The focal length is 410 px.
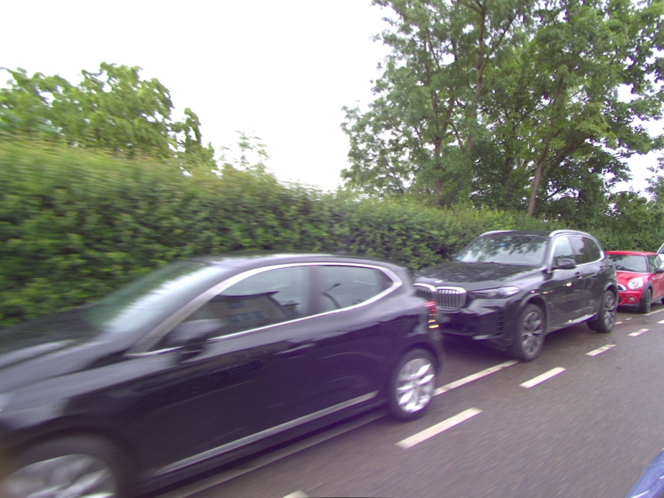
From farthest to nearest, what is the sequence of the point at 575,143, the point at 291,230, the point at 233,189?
the point at 575,143
the point at 291,230
the point at 233,189

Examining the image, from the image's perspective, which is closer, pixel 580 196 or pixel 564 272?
pixel 564 272

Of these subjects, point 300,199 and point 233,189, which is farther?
point 300,199

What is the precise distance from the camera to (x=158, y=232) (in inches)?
241

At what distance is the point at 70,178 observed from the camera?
5.48 meters

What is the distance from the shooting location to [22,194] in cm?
501

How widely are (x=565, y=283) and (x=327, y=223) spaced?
4.28 metres

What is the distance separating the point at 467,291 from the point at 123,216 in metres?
4.74

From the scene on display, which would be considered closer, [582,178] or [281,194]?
[281,194]

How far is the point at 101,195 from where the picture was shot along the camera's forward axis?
18.8 feet

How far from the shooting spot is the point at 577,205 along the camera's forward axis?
1752 centimetres

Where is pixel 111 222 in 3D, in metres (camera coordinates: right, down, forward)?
(-3.05, -0.36, 5.81)

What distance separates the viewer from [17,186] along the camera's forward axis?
5206mm

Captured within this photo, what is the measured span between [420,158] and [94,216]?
13.2 m

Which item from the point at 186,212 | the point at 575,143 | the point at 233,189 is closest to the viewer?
the point at 186,212

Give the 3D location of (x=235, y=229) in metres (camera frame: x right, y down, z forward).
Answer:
(-1.57, -0.31, 6.83)

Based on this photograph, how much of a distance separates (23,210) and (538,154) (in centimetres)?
1936

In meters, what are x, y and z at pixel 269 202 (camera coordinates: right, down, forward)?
(-1.11, -0.79, 7.32)

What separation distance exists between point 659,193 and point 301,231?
21.5 metres

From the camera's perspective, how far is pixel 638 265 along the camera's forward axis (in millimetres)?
10076

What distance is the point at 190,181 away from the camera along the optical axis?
7.88 metres

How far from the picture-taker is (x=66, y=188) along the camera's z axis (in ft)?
18.0

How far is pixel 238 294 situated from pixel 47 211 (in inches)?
123
